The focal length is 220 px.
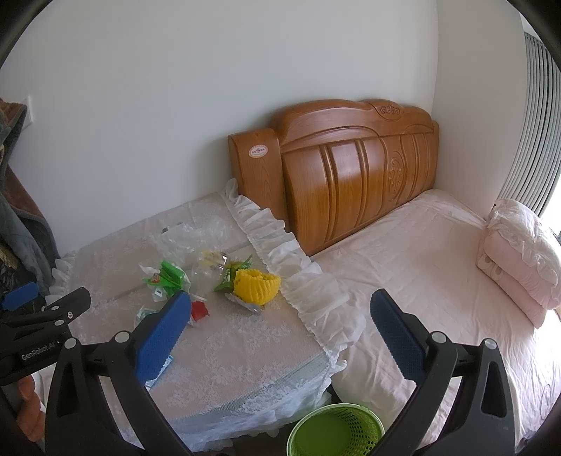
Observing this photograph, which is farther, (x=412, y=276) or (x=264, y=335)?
(x=412, y=276)

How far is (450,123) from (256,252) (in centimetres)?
161.3

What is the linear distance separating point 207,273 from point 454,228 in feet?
4.361

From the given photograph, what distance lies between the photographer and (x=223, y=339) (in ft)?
1.087

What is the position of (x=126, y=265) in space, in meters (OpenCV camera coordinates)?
(-0.401, 0.089, 0.455)

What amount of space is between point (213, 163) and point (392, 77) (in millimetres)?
999

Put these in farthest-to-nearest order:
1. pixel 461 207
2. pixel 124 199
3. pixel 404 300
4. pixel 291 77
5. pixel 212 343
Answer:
pixel 461 207, pixel 404 300, pixel 291 77, pixel 124 199, pixel 212 343

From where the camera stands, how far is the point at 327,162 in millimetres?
722

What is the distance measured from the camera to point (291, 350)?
31.6cm

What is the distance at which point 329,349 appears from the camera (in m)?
0.316

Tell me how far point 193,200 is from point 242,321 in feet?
1.533

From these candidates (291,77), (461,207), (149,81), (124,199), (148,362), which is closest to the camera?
(148,362)

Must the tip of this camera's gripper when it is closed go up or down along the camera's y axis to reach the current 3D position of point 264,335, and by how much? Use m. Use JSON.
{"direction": "down", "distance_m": 0.142}

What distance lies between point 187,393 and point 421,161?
4.777 feet

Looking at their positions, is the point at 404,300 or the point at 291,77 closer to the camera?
the point at 291,77

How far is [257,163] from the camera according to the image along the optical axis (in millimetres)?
613

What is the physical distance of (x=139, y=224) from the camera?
58.9 centimetres

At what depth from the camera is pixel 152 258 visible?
47.4 centimetres

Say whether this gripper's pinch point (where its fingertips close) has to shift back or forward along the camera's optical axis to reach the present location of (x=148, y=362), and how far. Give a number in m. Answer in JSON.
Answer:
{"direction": "back", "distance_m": 0.067}

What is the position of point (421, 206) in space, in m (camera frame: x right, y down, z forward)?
(0.893, -0.159, 1.153)

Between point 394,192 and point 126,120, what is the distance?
1.192m

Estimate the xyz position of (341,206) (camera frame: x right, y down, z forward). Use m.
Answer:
(0.240, -0.097, 0.823)

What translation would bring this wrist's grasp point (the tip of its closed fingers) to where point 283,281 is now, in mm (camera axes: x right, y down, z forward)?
(6, 61, 287)

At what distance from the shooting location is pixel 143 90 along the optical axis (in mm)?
416

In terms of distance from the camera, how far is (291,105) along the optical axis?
2.185 feet

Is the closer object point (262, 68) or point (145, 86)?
point (145, 86)

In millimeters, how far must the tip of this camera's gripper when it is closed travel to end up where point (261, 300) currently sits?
241
